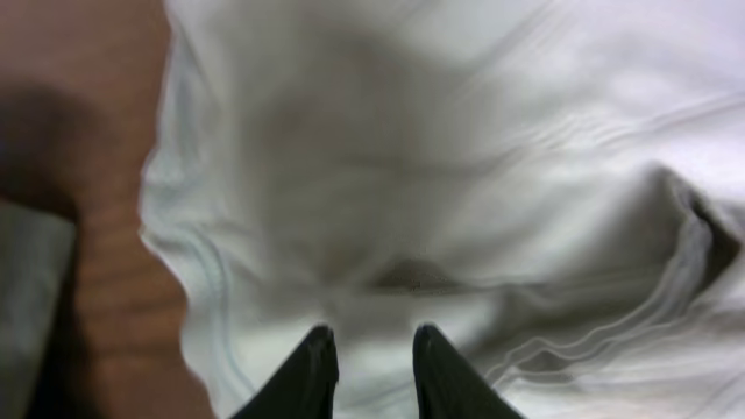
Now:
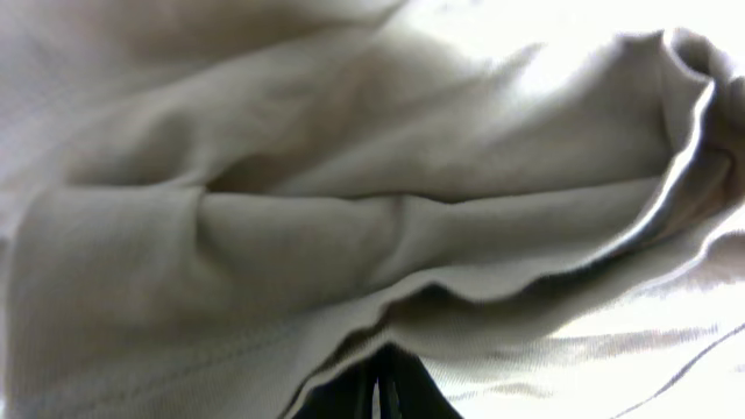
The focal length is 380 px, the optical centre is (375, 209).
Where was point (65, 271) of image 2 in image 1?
[298, 252]
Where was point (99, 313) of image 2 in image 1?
[314, 279]
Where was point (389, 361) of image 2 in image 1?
on the gripper
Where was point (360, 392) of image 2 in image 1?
on the gripper
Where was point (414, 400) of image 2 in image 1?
on the gripper
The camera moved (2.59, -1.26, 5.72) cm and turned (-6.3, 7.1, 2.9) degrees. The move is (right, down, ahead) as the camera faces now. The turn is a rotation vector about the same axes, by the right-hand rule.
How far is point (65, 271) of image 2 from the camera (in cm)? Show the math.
Match in image 1: (298, 252)
Lens distortion: small
Without the rotation = (298, 252) rotated by (6.3, -7.1, -2.9) degrees = (249, 216)
Disparity in x = 249 - 65 = 184 px
Pixels from centre = 249 - 375 = -126 px
Depth = (focal length * move right - pixels from centre * move ahead) / disparity = (380 * 2.59 - (-126) * 5.72) / 184 = (984.2 - (-720.72)) / 184 = 1704.92 / 184 = 9.3 cm
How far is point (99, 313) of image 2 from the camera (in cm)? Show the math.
Match in image 1: (314, 279)
Lens distortion: small
Without the rotation = (314, 279) rotated by (6.3, -7.1, -2.9) degrees = (268, 242)
Disparity in x = 268 - 99 = 169 px
Pixels from centre = 268 - 375 = -107 px
Depth = (focal length * move right - pixels from centre * move ahead) / disparity = (380 * 2.59 - (-107) * 5.72) / 169 = (984.2 - (-612.04)) / 169 = 1596.24 / 169 = 9.4 cm
